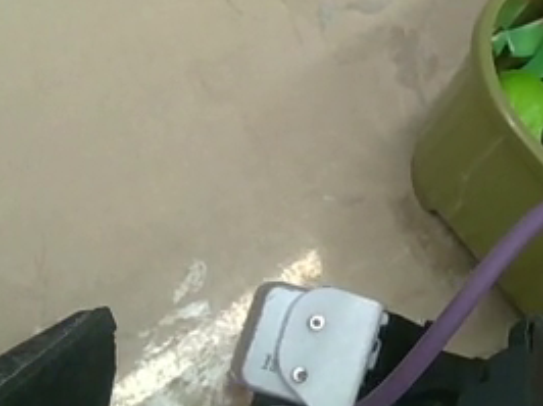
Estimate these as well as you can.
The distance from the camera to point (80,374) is 5.2 inches.
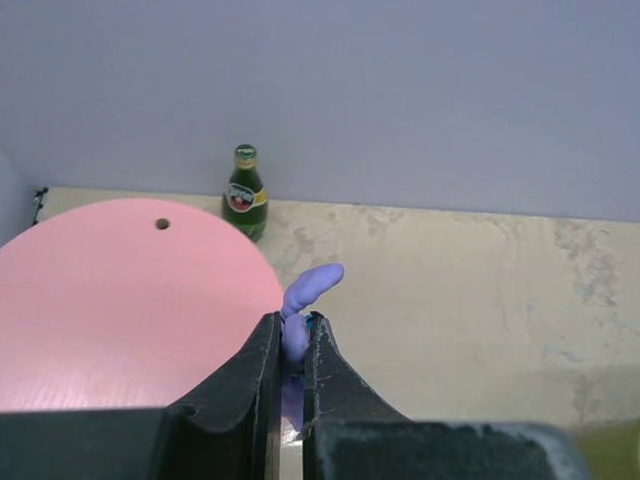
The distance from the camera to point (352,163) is 25.2 inches.
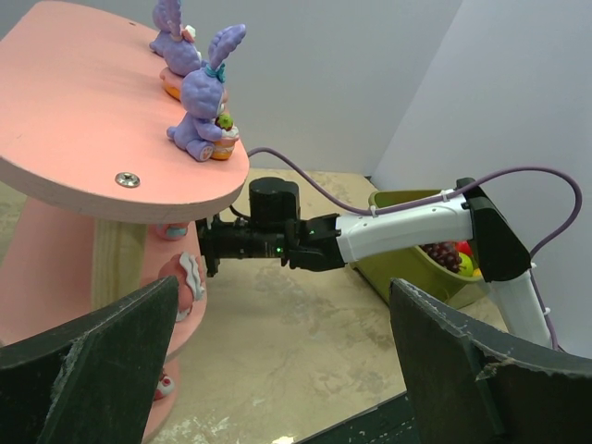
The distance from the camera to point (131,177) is 8.2 inches.
